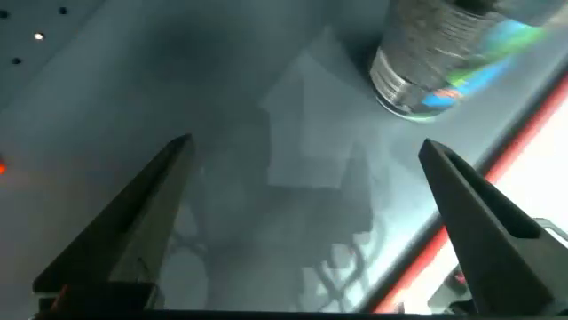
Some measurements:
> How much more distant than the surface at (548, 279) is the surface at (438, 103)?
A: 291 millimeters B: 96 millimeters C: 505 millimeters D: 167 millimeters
B
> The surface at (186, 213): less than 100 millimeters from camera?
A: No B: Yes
A
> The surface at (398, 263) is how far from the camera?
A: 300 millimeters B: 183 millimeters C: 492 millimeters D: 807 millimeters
B
